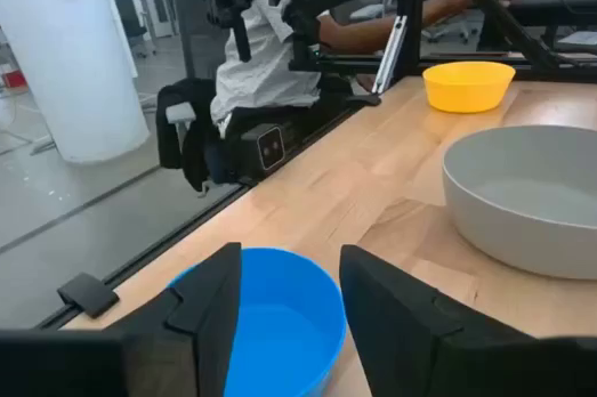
Is the gripper more to the left than the grey bowl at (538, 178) is?
yes
What is the projected distance from the fingertips to the grey bowl along the approach direction?
about 23.4 centimeters
